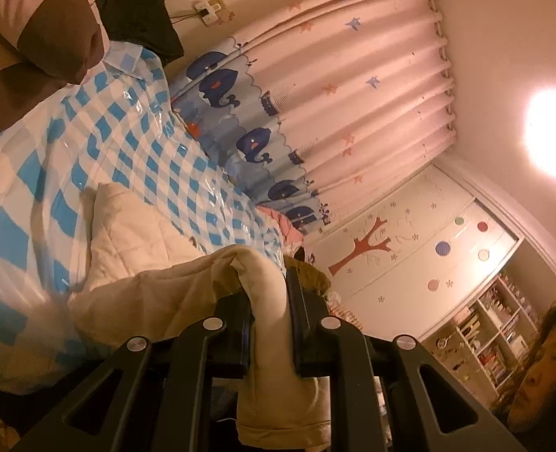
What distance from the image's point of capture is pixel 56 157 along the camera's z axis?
0.226 meters

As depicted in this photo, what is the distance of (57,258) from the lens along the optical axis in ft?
0.638

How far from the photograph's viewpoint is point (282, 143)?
1.407m

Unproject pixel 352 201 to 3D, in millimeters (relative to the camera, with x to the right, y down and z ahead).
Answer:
(634, -202, 2079)

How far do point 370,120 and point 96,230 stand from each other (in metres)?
1.669

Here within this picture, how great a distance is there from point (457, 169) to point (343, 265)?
4.953 feet

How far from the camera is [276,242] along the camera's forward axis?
5.323 feet

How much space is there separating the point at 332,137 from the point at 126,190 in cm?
140.1

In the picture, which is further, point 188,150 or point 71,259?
point 188,150

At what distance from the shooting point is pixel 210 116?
45.62 inches

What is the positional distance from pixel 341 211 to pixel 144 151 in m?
1.753

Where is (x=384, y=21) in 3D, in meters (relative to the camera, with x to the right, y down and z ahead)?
(0.673, -1.227, 1.048)

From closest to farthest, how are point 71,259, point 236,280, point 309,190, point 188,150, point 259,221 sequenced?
point 236,280
point 71,259
point 188,150
point 259,221
point 309,190

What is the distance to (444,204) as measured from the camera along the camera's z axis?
1982 millimetres

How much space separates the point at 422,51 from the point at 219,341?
6.568ft

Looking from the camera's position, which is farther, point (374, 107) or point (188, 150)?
point (374, 107)

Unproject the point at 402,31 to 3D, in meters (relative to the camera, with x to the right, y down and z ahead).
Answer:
(0.824, -1.228, 1.105)

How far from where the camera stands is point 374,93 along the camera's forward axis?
137.8 cm

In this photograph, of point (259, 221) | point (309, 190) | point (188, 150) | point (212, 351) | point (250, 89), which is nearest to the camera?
point (212, 351)

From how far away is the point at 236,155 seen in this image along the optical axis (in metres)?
1.310

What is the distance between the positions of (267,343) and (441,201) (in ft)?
8.177

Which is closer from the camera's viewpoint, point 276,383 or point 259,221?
point 276,383

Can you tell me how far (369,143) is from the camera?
165.0 cm
